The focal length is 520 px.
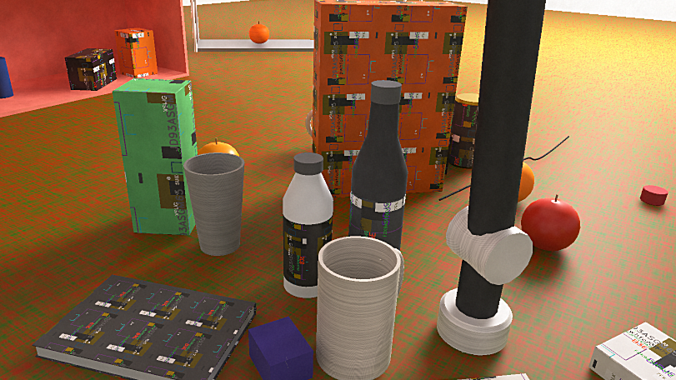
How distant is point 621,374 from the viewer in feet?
1.511

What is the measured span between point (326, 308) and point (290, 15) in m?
2.575

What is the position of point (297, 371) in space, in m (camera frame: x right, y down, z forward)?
(-0.036, 0.159, 0.453)

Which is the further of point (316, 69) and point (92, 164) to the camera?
point (92, 164)

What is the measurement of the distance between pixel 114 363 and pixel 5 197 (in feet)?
1.476

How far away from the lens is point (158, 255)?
637mm

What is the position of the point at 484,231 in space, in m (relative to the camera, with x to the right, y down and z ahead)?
(0.129, 0.036, 0.455)

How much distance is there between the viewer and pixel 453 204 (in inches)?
31.21

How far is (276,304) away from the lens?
1.833 feet

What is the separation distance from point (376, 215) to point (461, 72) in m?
1.230

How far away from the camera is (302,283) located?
0.563 metres

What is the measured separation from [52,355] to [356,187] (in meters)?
0.328

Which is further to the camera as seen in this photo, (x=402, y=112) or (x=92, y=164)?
(x=92, y=164)

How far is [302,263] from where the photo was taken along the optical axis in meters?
0.552

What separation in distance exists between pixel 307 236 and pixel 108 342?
21.1cm

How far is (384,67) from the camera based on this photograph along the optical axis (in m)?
0.725

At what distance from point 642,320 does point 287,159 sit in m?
0.595

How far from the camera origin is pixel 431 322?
541mm

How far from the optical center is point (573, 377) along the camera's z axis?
0.479m

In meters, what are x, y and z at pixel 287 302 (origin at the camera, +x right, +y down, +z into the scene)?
(-0.054, 0.123, 0.562)
